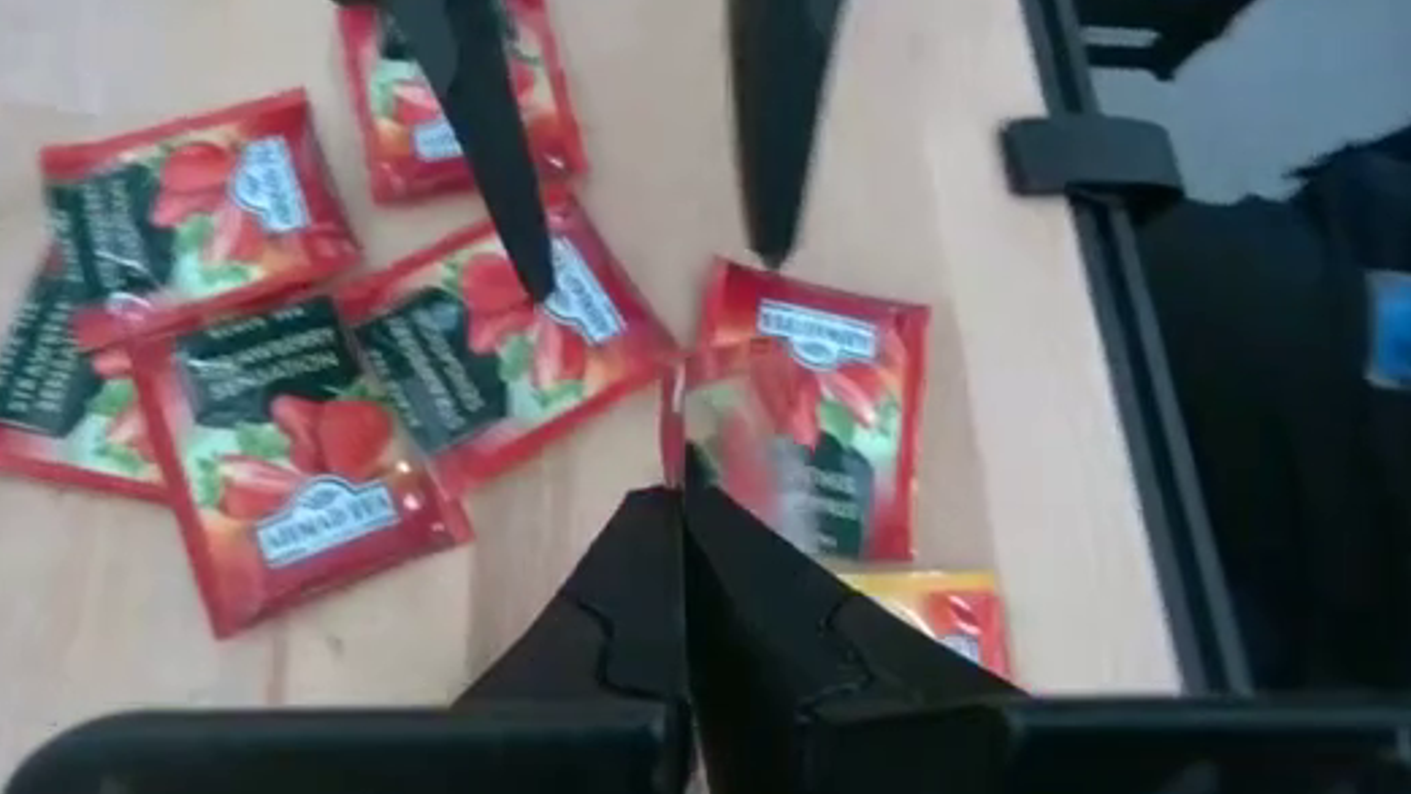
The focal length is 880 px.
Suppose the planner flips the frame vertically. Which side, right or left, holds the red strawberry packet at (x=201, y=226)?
Left.

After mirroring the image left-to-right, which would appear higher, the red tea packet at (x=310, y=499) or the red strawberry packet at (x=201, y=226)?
The red strawberry packet.

